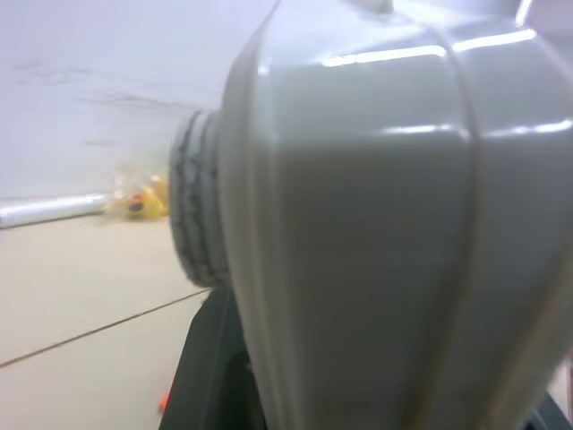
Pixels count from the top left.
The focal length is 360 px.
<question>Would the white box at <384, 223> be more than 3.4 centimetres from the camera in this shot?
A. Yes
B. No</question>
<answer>A</answer>
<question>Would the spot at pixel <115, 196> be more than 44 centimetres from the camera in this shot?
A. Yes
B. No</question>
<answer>A</answer>
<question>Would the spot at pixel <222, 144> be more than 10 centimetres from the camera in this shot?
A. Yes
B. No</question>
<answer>B</answer>
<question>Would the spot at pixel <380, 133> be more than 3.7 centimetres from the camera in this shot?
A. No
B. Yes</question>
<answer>B</answer>
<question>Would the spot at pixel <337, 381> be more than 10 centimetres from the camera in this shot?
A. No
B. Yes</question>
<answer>A</answer>
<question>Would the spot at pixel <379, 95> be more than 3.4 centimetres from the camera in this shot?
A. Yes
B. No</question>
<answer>A</answer>
